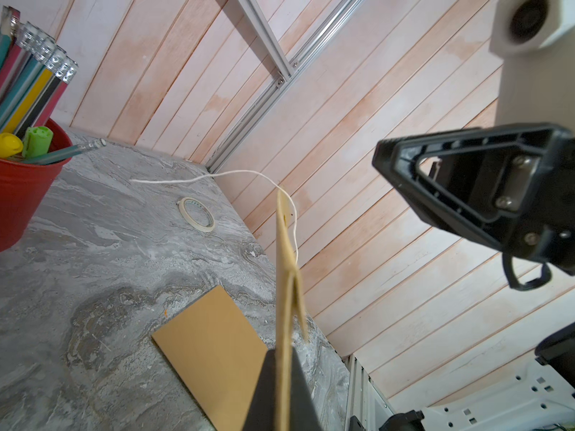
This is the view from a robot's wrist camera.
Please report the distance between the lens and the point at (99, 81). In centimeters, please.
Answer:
42.8cm
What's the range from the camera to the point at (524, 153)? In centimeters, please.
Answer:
12.7cm
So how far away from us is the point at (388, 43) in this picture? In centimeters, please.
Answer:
67.5cm
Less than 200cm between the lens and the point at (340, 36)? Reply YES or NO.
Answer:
YES
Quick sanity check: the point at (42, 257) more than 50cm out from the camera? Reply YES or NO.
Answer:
NO
